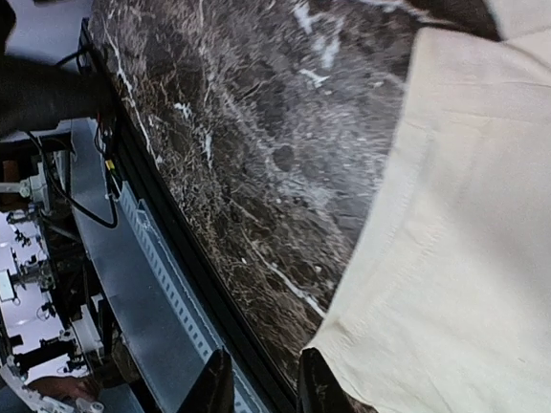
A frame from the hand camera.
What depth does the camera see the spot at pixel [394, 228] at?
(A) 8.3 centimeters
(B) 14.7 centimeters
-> B
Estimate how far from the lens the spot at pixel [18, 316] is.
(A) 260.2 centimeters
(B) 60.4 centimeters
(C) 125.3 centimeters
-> A
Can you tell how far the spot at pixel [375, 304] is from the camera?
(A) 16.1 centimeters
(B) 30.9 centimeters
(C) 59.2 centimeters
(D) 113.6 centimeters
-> A
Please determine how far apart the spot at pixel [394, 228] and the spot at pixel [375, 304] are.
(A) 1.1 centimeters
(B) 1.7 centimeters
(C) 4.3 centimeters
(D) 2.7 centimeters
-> C
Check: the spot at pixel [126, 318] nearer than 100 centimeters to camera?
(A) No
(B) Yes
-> B
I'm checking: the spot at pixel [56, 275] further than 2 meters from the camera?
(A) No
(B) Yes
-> B
